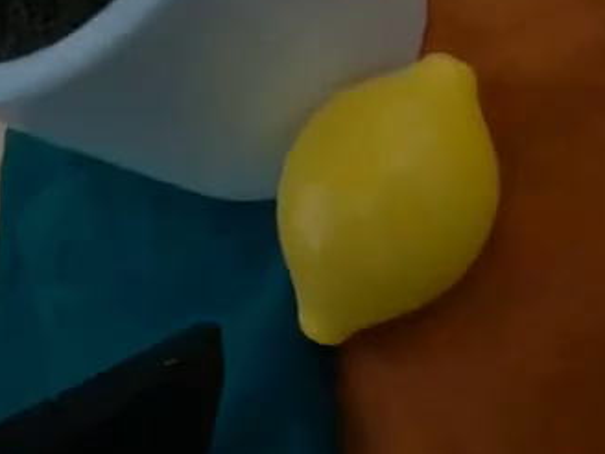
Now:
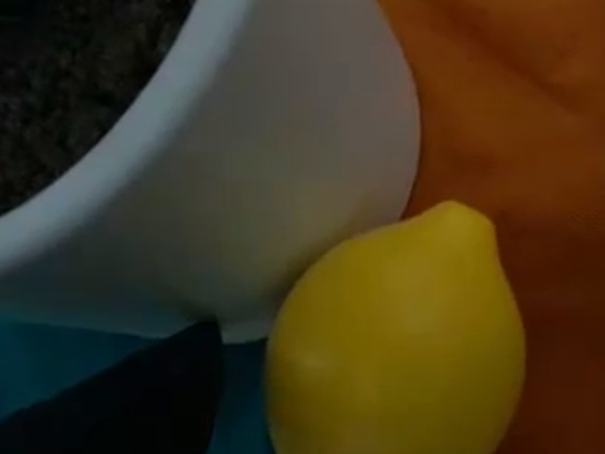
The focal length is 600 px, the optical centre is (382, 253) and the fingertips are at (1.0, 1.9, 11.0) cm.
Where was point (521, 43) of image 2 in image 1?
out of view
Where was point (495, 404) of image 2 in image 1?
[475, 221]
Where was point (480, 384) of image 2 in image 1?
[460, 201]
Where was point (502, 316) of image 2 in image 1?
[479, 152]
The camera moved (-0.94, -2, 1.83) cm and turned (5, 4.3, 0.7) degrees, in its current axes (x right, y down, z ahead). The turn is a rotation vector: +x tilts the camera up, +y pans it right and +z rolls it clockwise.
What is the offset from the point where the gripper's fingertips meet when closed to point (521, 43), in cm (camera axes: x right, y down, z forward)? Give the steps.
Match in image 1: out of view, so can't triangulate
Depth by eye ≈ 12.4 cm
Right of the camera = (x - centre x) * depth / focal length = (521 - 382) * 12.4 / 600 = 2.9 cm
Down from the camera = (y - centre y) * depth / focal length = (43 - 253) * 12.4 / 600 = -4.3 cm
Offset = (right, down, depth) - fingertips = (2.9, -4.3, 12.4) - (1.0, 1.9, 11.0) = (1.9, -6.2, 1.4) cm
Between the fingers? no
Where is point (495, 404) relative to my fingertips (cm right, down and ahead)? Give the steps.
Match in image 1: (475, 221)
Lens distortion: small
Without the rotation = (475, 221) rotated by (-5, -4.3, -0.7) degrees = (429, 273)
Shift in y = 273 - 404 = -131 px
Pixels from centre = 273 - 253 = 20 px
Depth = (focal length * move down - pixels from centre * move ahead) / shift = (600 * (-2) - 20 * 1.83) / (-131) = (-1200 - 36.6) / (-131) = -1236.6 / (-131) = 9.4 cm
Right of the camera = (x - centre x) * depth / focal length = (495 - 382) * 9.4 / 600 = 1.8 cm
Down from the camera = (y - centre y) * depth / focal length = (404 - 253) * 9.4 / 600 = 2.4 cm
Offset = (right, down, depth) - fingertips = (1.8, 2.4, 9.4) - (1.0, 1.9, 11.0) = (0.8, 0.5, -1.6) cm
Between the fingers? yes
